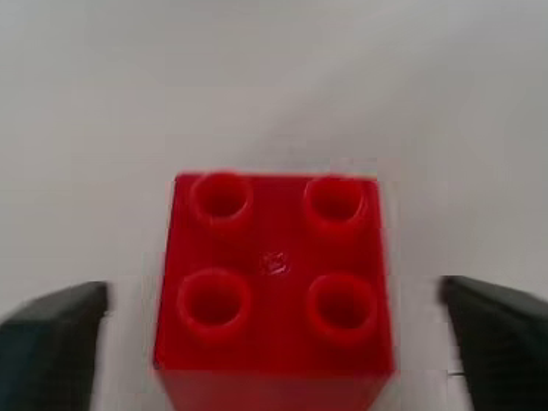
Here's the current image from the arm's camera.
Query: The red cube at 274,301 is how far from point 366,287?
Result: Approx. 1.4 centimetres
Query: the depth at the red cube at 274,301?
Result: Approx. 9.2 centimetres
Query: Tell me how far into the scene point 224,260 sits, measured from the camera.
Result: Approx. 9.6 centimetres
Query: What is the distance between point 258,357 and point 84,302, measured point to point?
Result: Approx. 2.9 centimetres
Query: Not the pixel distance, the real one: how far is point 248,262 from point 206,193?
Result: Approx. 1.5 centimetres
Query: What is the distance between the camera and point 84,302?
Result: Approx. 9.1 centimetres
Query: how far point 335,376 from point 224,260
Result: Approx. 2.6 centimetres
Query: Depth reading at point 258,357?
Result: Approx. 8.7 centimetres
